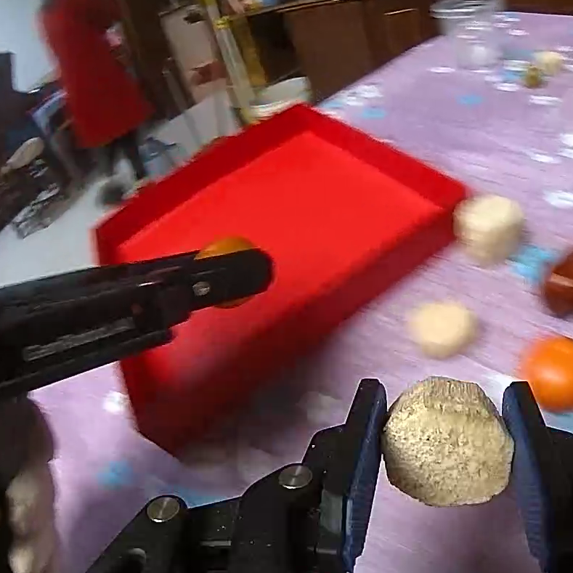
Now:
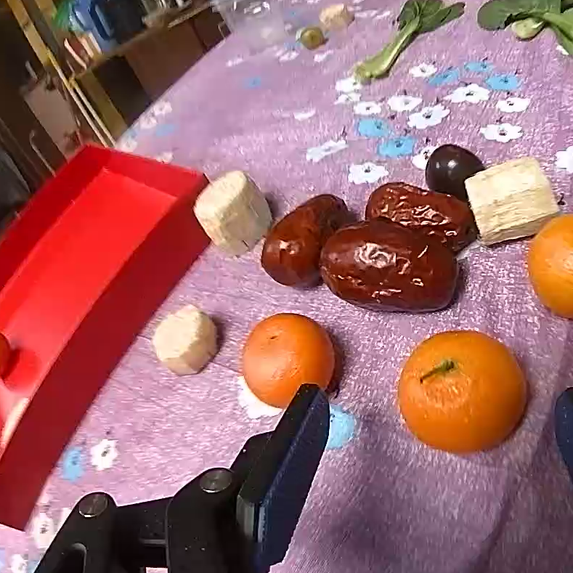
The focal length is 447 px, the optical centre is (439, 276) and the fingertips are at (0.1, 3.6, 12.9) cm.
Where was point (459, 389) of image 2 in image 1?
out of view
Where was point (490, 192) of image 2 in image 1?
out of view
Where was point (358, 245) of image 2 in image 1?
out of view
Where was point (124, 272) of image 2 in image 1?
[390, 252]
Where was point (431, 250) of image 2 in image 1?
out of view
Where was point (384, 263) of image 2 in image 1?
out of view
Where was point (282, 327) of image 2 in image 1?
[570, 347]
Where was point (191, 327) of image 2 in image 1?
[459, 322]
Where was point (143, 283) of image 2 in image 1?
[391, 264]
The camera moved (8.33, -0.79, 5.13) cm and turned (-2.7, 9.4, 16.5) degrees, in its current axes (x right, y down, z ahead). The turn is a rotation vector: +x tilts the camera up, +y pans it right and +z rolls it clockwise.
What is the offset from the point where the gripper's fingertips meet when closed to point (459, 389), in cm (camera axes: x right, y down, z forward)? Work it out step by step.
Same point in image 1: out of view, so can't triangulate
Depth: about 11.3 cm
Right of the camera = (x - centre x) * depth / focal length = (459 - 439) * 11.3 / 447 = 0.5 cm
Down from the camera = (y - centre y) * depth / focal length = (389 - 276) * 11.3 / 447 = 2.9 cm
Offset = (right, down, depth) - fingertips = (0.5, 2.9, 11.3) - (0.1, 3.6, 12.9) = (0.4, -0.7, -1.6) cm
Would the fingertips close on that exact spot? maybe
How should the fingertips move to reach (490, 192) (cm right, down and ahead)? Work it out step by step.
Same point in image 1: out of view, so can't triangulate
Depth: about 16.1 cm
Right of the camera = (x - centre x) * depth / focal length = (490 - 439) * 16.1 / 447 = 1.8 cm
Down from the camera = (y - centre y) * depth / focal length = (192 - 276) * 16.1 / 447 = -3.0 cm
Offset = (right, down, depth) - fingertips = (1.8, -3.0, 16.1) - (0.1, 3.6, 12.9) = (1.7, -6.6, 3.2) cm
Would the fingertips close on that exact spot? no
